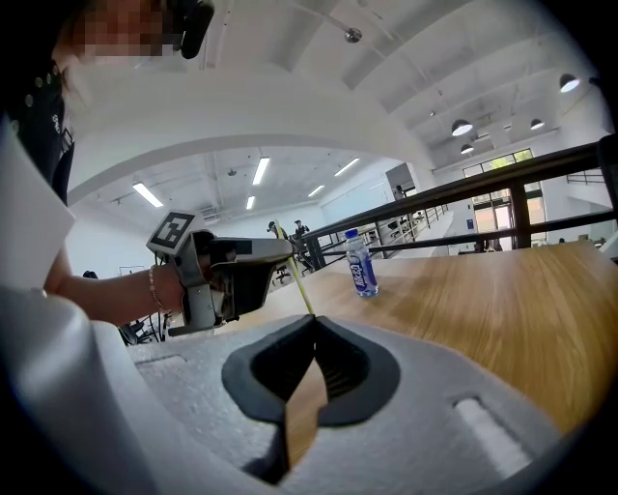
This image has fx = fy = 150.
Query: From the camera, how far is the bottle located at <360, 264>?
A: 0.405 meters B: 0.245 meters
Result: A: 0.405 meters
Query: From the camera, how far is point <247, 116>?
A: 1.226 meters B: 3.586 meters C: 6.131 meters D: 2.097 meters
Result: A: 1.226 meters
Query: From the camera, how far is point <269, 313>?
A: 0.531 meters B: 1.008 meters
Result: A: 0.531 meters
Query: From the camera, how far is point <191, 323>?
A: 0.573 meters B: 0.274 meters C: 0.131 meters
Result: C: 0.131 meters
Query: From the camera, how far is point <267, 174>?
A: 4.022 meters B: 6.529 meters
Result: A: 4.022 meters
